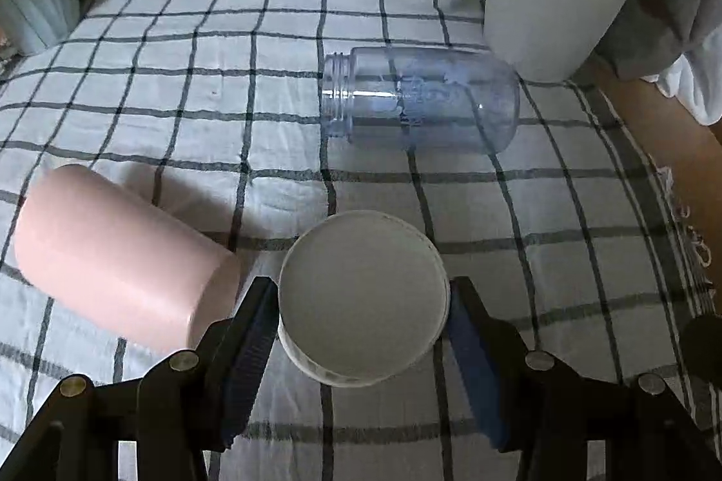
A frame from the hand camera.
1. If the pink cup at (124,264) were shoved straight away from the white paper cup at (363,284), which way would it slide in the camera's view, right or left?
left
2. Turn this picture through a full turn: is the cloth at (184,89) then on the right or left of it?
left
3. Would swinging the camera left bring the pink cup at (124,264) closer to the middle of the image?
yes
